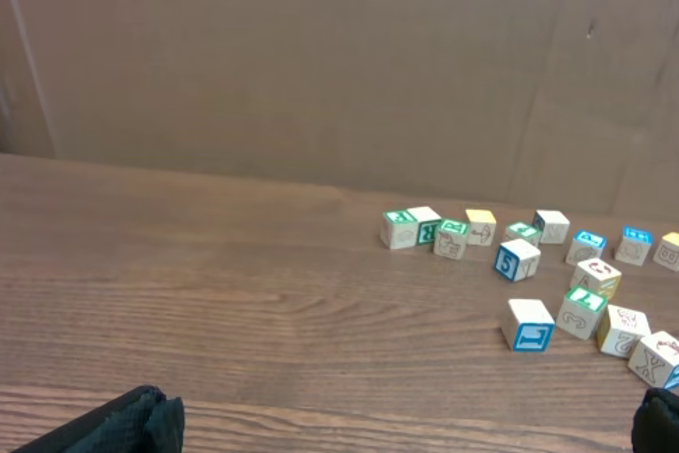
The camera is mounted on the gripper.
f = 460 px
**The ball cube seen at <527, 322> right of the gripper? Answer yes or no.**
Yes.

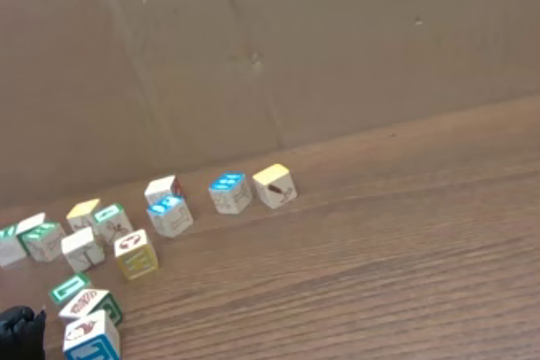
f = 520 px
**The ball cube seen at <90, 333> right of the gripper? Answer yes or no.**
No.

